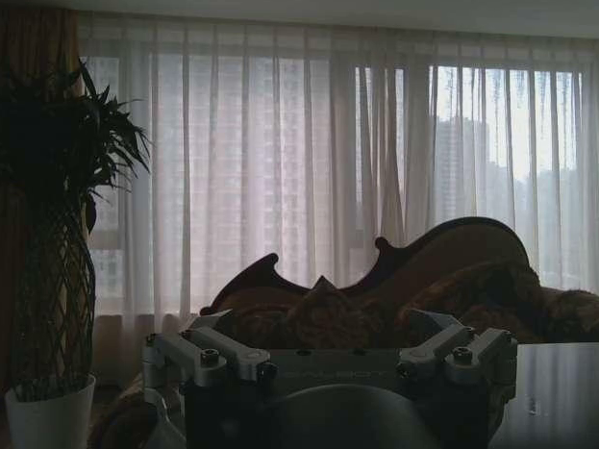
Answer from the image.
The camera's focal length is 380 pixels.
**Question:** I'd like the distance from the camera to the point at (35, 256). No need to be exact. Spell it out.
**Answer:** One hundred fifty-four centimetres.

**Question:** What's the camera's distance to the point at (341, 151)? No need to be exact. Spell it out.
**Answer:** Two hundred forty-six centimetres.

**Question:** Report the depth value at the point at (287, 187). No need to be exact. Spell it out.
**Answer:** Two hundred forty-two centimetres.

